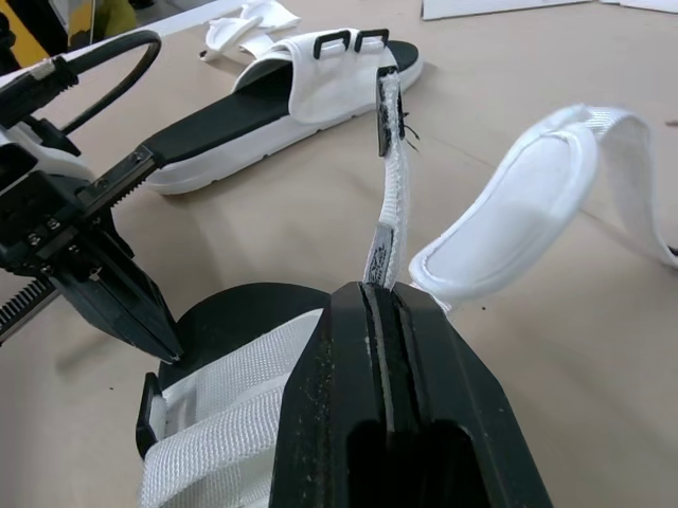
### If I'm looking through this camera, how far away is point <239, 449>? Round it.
11 cm

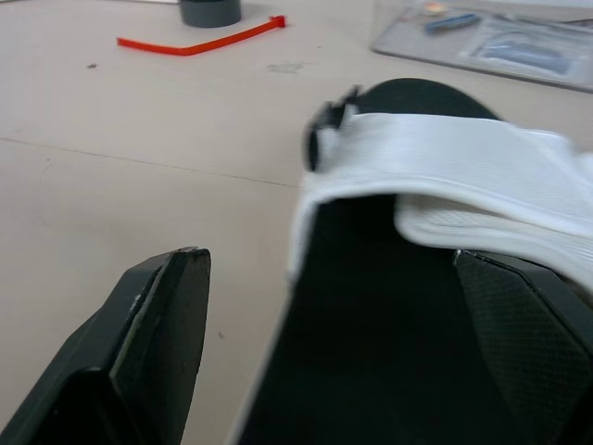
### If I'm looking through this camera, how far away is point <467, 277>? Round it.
9 cm

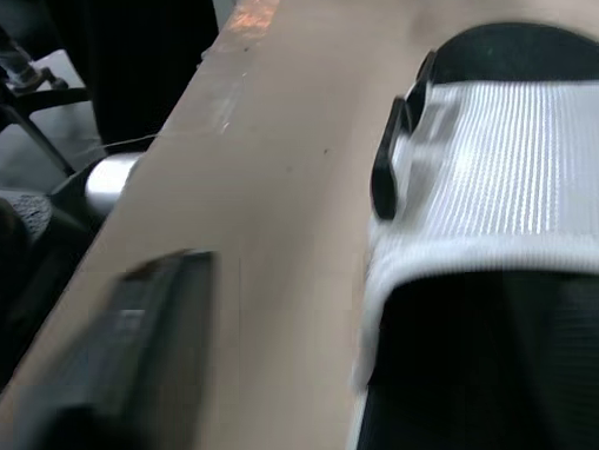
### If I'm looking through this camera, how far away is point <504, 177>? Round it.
11 cm

